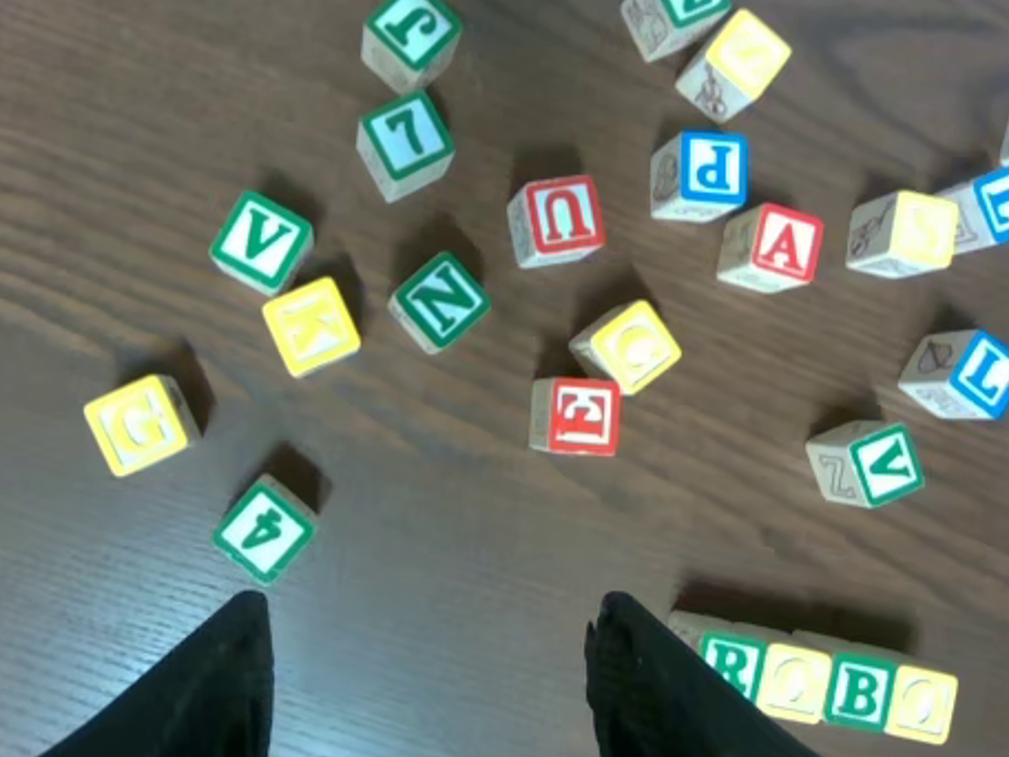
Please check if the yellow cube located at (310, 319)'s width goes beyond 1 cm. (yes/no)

yes

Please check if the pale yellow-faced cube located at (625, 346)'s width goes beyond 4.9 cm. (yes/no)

no

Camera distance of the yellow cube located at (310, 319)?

about 27.9 cm

